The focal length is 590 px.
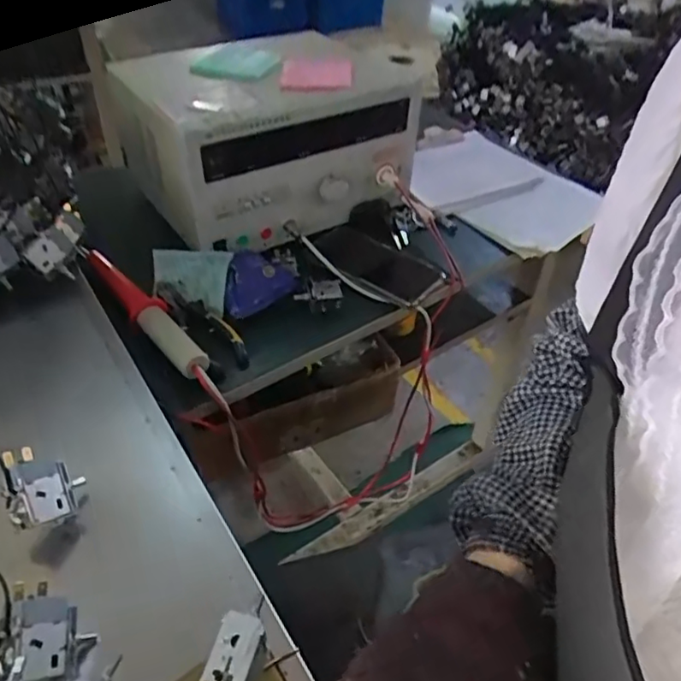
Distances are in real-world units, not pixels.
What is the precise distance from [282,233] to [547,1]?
2332 millimetres

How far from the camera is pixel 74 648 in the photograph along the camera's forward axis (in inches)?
14.02

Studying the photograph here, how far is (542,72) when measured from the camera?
6.288ft

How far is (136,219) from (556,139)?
5.083ft

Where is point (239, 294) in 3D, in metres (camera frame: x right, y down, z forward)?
(-0.114, -0.052, 0.675)

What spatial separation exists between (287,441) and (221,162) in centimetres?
33.7

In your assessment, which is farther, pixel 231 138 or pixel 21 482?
pixel 231 138

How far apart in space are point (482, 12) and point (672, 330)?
2591 mm

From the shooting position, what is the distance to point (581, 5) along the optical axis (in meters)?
2.431

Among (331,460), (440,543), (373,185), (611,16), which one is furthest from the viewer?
(611,16)

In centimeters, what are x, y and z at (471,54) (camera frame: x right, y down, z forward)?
(49.2, -107.2, 222.3)

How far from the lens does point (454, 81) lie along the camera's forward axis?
2.209 meters

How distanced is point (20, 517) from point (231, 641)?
7.27 inches

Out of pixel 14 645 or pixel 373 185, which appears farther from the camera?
pixel 373 185

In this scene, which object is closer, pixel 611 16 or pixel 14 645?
pixel 14 645

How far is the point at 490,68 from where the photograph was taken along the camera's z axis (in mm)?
2139

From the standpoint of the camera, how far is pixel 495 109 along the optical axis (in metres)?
2.105

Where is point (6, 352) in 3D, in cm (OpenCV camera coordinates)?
(-35.2, 1.3, 62.5)

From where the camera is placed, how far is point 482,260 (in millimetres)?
763

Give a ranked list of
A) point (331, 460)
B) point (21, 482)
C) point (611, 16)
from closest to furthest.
point (21, 482), point (331, 460), point (611, 16)

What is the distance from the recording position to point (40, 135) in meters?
0.745

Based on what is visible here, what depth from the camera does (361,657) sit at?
0.306 m

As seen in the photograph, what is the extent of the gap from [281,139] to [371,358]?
0.954ft
